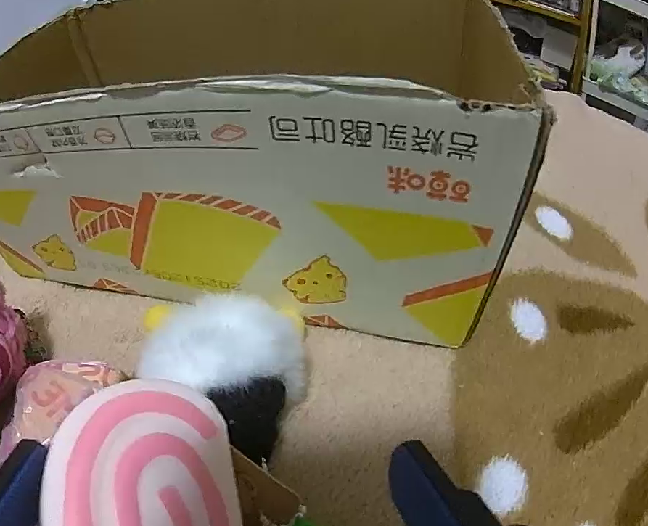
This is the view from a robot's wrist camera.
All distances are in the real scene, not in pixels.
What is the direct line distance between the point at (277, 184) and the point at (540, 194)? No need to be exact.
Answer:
201 mm
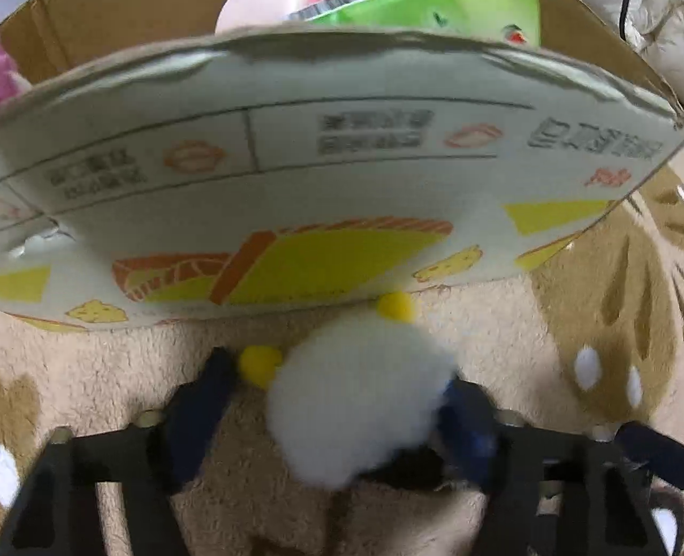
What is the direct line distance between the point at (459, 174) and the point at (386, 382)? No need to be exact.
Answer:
53 mm
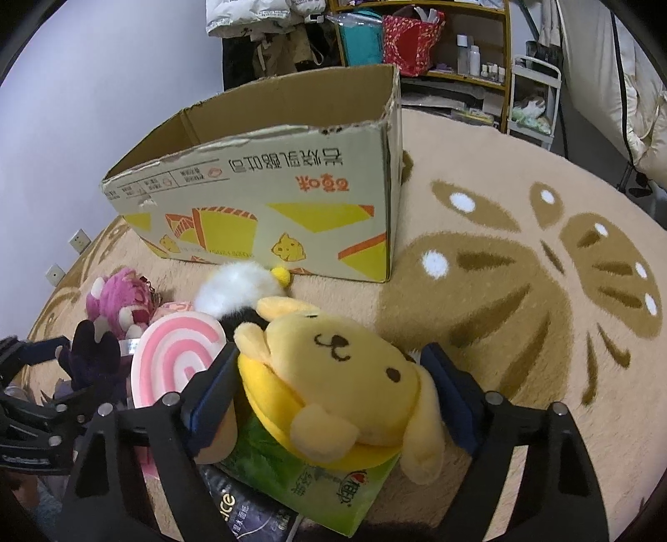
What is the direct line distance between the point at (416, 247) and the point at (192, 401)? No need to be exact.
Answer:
171 mm
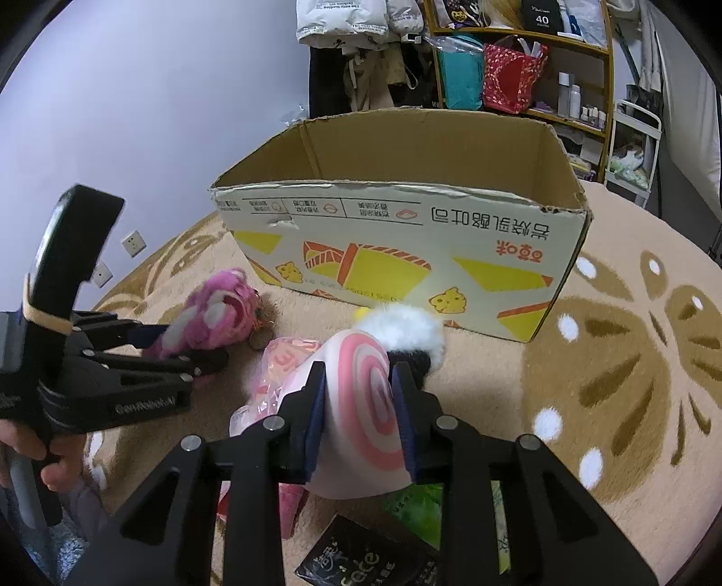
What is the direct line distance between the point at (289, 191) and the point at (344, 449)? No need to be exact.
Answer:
133 mm
